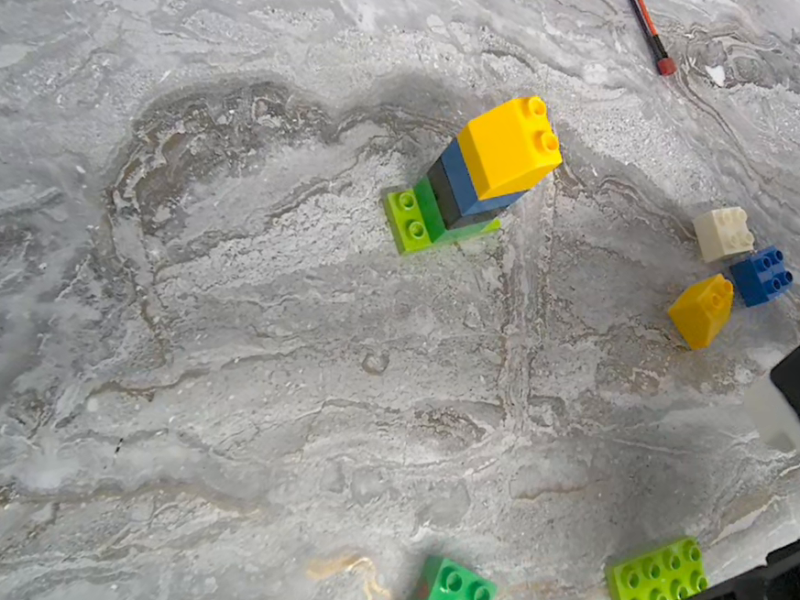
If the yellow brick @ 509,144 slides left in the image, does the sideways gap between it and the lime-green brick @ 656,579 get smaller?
no
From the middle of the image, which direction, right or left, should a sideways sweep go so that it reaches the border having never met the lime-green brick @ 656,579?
left
